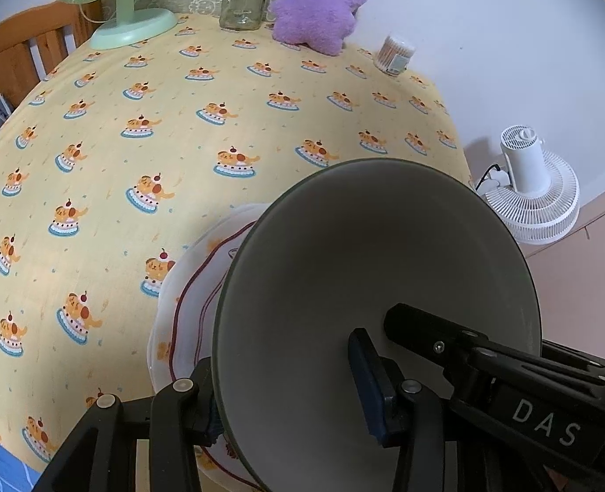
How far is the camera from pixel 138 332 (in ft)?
0.510

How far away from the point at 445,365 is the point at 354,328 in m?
0.047

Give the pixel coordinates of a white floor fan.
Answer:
[532,189]

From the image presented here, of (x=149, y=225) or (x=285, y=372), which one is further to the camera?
(x=149, y=225)

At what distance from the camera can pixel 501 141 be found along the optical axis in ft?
1.461

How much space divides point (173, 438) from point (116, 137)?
27.4cm

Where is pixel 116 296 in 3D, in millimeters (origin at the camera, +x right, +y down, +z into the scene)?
(-135, 35, 160)

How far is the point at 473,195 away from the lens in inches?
3.60

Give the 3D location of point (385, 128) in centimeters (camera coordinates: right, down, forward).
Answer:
(10.9, -15.6, 32.1)

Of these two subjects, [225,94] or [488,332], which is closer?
[488,332]

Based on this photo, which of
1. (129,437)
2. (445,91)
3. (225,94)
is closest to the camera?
(129,437)

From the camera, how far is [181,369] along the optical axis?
0.115 metres

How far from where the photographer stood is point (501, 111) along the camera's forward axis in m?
0.491

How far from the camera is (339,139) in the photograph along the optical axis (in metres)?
0.284

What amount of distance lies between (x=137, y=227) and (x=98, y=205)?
0.158ft

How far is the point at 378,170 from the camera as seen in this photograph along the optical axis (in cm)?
9.0

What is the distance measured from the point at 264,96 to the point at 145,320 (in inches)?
10.52

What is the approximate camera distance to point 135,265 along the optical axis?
6.82 inches
